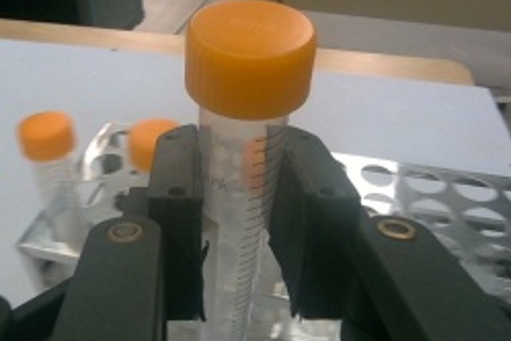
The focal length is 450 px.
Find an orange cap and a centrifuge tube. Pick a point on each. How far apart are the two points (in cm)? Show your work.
Orange cap: at (48, 138), depth ≈ 16.8 cm
Centrifuge tube: at (249, 48), depth ≈ 5.8 cm
Offset in the image plane ≈ 6.5 cm
Depth offset = 16.8 - 5.8 = 11.0 cm
Total distance = sqrt(offset in the image plane^2 + depth offset^2) = sqrt(6.5^2 + 11.0^2) = 12.8 cm
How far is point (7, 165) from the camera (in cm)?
35.9
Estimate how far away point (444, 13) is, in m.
1.42
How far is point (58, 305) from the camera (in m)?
0.07
